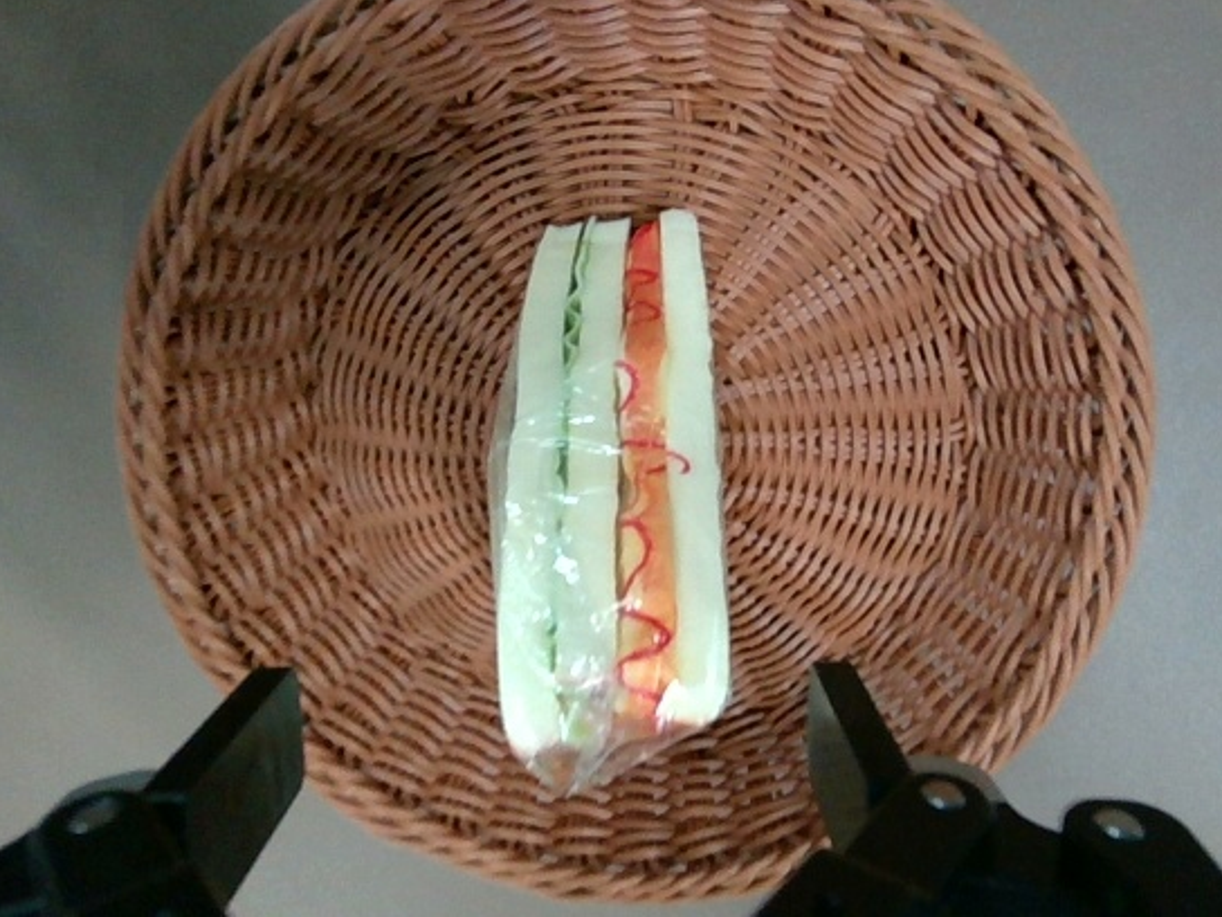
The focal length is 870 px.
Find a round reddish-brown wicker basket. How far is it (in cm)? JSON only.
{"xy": [322, 288], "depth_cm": 27.9}
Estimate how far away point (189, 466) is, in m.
0.258
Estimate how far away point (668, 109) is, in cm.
26.3
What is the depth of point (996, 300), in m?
0.254
